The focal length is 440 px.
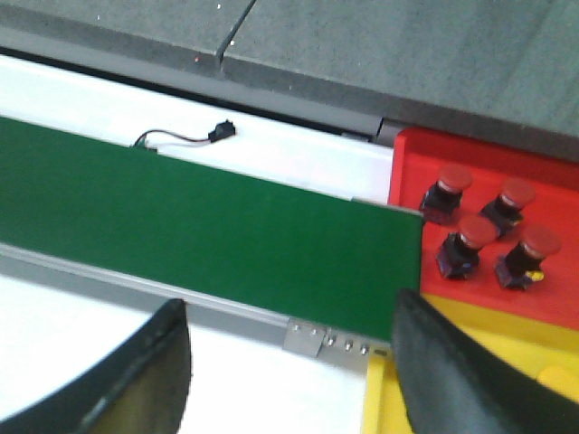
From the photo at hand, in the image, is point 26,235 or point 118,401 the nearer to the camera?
point 118,401

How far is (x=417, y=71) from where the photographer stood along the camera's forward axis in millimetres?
581

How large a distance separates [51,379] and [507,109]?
0.569m

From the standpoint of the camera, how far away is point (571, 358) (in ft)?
1.472

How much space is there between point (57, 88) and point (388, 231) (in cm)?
50.2

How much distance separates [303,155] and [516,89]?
28.4cm

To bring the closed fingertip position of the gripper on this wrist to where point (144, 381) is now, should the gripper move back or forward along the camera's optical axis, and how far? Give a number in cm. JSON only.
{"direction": "back", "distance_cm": 3.5}

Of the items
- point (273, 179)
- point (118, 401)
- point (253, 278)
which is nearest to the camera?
point (118, 401)

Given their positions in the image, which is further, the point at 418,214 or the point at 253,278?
the point at 418,214

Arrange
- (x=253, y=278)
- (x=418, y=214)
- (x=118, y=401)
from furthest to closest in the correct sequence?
(x=418, y=214) > (x=253, y=278) > (x=118, y=401)

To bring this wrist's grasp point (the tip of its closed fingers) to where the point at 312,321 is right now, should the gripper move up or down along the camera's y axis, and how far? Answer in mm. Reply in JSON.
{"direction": "down", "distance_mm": 66}

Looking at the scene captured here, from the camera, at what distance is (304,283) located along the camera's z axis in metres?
0.401

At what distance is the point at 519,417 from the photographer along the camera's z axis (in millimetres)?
61

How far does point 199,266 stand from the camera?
402 mm

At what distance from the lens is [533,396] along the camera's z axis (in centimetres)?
6.7

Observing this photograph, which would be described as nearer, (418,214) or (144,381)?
(144,381)

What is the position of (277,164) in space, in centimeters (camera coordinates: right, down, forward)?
(-1.2, -5.6, 58.2)

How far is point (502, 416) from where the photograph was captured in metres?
0.062

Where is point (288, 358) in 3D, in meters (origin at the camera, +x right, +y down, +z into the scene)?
(0.002, 0.146, 0.429)

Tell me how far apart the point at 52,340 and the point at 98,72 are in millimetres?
405

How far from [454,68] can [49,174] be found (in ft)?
1.656

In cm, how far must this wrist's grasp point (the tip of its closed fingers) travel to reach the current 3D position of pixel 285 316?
27.2

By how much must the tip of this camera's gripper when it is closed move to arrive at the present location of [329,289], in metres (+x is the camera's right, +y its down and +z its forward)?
(0.036, 0.043, 0.283)

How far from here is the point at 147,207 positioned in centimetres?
43.5

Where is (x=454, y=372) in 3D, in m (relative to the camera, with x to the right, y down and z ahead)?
(0.029, 0.028, 0.077)

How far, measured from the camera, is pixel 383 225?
449 millimetres

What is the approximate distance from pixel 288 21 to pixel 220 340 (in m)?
0.439
